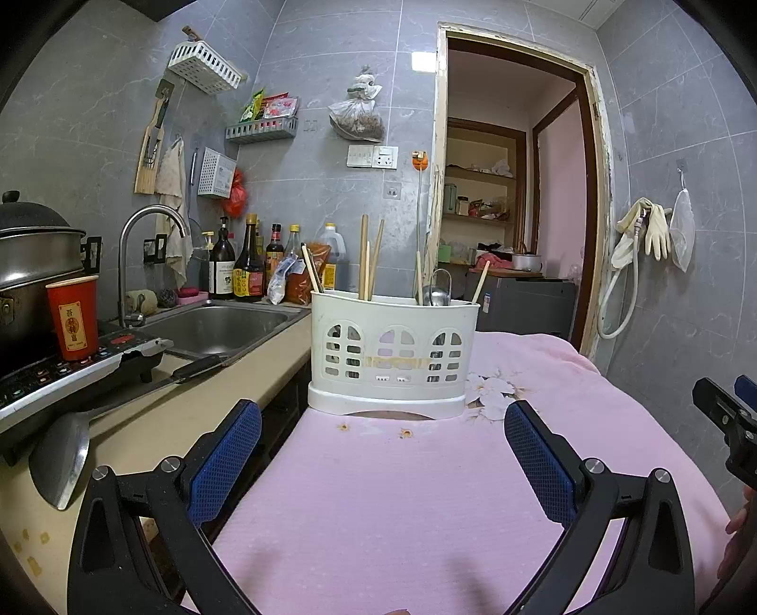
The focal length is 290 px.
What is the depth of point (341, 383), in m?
0.303
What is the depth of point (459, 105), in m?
1.843
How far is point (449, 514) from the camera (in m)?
0.172
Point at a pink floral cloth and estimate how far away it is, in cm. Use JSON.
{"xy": [369, 515], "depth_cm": 17.0}
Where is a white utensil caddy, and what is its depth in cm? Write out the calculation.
Location: (384, 353)
Opposite edges: (311, 350), (468, 363)
Size in the image = √((468 - 311)² + (363 - 350)²) = 158 px
Physical size ≈ 17.4 cm
Distance from the camera = focal length × physical size / size in the image = 290 × 17.4 / 158 = 31.9 cm
